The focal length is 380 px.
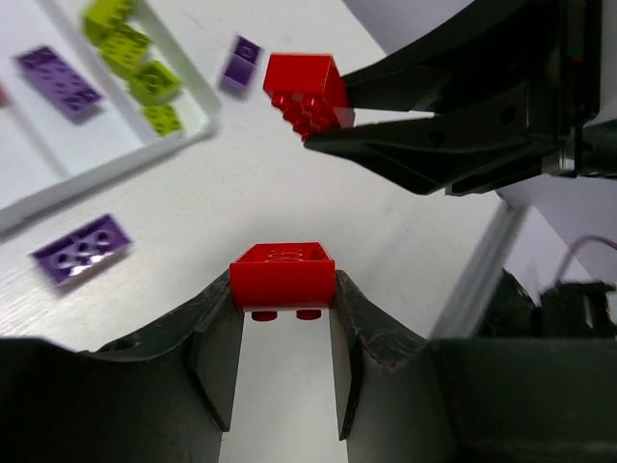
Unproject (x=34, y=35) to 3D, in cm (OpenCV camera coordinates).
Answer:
(-24.4, -18.2, 34.2)

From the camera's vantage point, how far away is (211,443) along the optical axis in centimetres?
9.6

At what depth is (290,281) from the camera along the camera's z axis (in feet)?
0.412

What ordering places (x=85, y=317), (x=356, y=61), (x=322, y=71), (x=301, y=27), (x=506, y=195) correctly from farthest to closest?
(x=506, y=195)
(x=356, y=61)
(x=301, y=27)
(x=85, y=317)
(x=322, y=71)

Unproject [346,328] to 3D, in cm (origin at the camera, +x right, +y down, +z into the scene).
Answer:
(1.1, 2.3, 9.5)

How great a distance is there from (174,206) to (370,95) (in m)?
0.224

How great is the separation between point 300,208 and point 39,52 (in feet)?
0.916

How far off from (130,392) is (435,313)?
1.585 feet

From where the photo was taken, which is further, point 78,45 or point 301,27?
point 301,27

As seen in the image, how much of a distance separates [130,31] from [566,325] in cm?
54.6

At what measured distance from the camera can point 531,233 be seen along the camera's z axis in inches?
25.65

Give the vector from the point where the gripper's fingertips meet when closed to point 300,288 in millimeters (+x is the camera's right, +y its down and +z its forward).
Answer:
(5, 1, -24)

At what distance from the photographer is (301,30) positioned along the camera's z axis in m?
0.534

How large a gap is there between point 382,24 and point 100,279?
602mm

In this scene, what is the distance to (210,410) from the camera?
0.094 metres

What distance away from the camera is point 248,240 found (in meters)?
0.388

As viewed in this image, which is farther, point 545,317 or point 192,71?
point 545,317

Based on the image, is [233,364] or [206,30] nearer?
[233,364]

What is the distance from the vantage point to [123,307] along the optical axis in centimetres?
31.1

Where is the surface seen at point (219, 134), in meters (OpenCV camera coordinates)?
(-0.089, -0.109, 0.410)

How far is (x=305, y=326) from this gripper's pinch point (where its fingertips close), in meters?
0.251

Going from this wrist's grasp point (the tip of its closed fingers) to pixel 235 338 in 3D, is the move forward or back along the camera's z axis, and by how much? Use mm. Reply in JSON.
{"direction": "back", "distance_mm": 22}

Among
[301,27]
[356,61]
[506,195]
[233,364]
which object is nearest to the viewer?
[233,364]

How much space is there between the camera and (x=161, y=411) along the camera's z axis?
0.063 meters

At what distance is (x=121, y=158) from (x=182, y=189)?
66mm

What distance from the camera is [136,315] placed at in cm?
31.4

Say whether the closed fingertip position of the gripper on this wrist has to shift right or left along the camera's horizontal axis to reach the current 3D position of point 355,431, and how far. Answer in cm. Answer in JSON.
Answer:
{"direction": "right", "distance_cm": 1.7}
